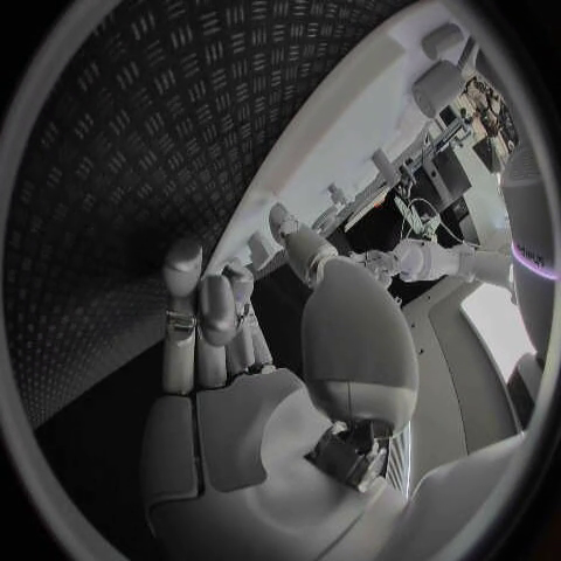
Based on this photo, what's the distance between the spot at (344,123) and the spot at (297,126)? Measure in inches. Roughly is fine. Number only. -> 1
The spot at (297,126) vs the spot at (413,316), which is nearer the lens? -> spot at (297,126)
how much deeper in the frame is the spot at (355,235) than the spot at (344,123)
Measure in inches. Roughly is fine. Number only. -> 96
What's the straight distance from the spot at (413,316) over to the spot at (320,134)? Measure in inches. Roughly is fine. Number only. -> 121
Report the point-to-point distance between the spot at (361,140) and the spot at (262,124). Measure in inches. Roughly is fine. Number only. -> 3
Need depth of the spot at (320,134) from the camera. Measure in inches. Roughly is fine. Number only. -> 3
Depth comparison between the spot at (262,124) and the spot at (361,140): which is farther? -> spot at (361,140)
